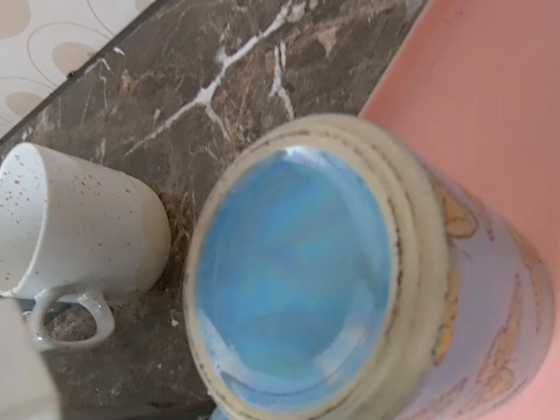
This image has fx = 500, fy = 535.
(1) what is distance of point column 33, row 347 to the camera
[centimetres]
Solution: Around 8.9 centimetres.
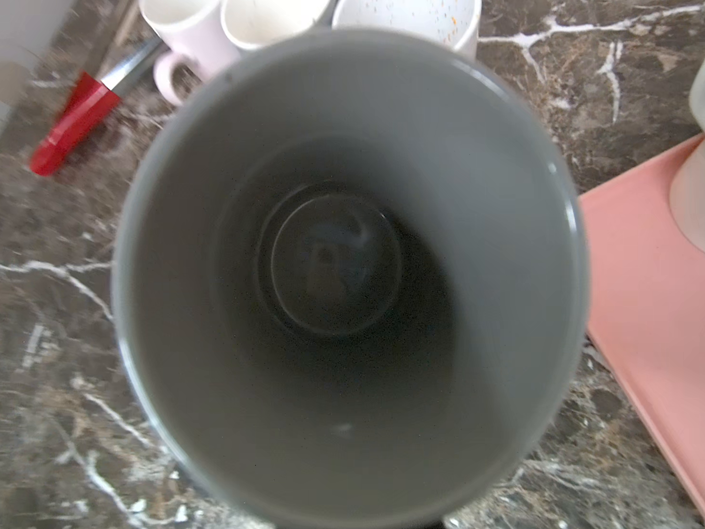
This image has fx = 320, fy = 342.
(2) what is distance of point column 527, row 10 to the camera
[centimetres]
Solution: Around 27.3 centimetres.
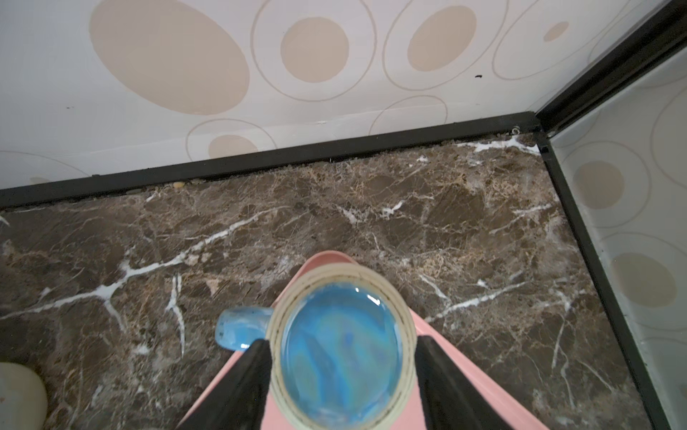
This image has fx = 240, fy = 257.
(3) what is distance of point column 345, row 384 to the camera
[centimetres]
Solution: Around 12.2 centimetres.
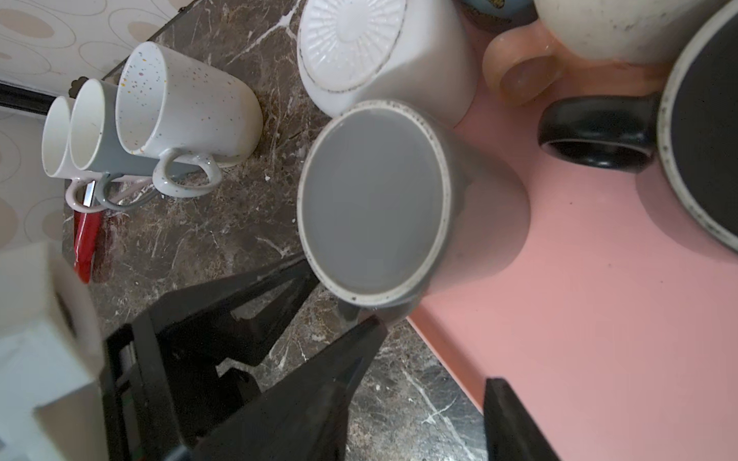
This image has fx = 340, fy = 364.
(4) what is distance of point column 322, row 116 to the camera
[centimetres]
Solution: Around 31.5 centimetres.
